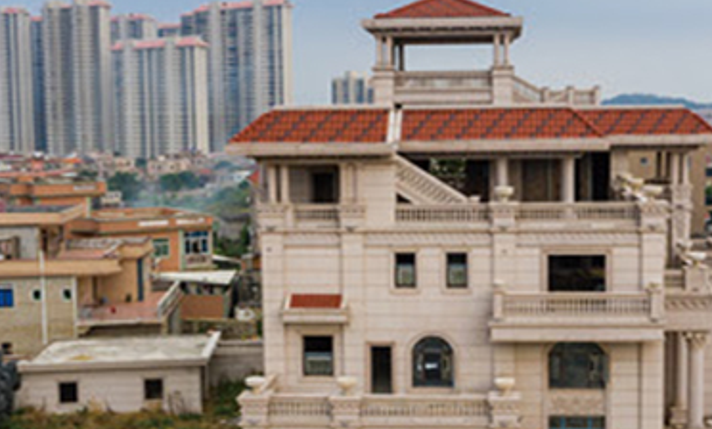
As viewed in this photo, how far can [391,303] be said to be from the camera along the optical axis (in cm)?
2400

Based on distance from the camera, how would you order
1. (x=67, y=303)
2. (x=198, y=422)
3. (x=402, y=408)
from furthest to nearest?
(x=67, y=303), (x=198, y=422), (x=402, y=408)

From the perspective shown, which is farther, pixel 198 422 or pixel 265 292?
pixel 198 422

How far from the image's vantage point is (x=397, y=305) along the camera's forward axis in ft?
78.7

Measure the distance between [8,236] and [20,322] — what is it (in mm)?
3922

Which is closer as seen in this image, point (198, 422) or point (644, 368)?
point (644, 368)

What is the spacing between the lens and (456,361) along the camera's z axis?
2386 cm

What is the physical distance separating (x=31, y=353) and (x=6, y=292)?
244 centimetres

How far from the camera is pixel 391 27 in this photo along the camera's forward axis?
28.6 metres

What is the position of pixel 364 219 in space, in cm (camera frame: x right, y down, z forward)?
(21, 12, 2393)

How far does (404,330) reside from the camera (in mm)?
23996

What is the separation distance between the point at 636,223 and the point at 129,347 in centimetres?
1972

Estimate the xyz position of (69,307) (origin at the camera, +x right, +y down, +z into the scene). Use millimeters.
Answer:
(-10611, 3485, 39612)

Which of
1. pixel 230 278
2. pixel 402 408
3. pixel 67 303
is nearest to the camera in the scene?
pixel 402 408

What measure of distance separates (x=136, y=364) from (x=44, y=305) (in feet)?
23.3

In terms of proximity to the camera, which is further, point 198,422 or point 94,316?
point 94,316

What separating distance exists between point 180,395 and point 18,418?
197 inches

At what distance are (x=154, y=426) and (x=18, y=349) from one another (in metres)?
8.97

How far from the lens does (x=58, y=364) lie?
3388cm

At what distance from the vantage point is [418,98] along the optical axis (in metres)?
28.7

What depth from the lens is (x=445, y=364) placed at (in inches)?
946

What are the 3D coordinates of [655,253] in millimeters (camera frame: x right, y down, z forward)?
(6826, 890, 23300)

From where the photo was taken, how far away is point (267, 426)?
22.2 meters
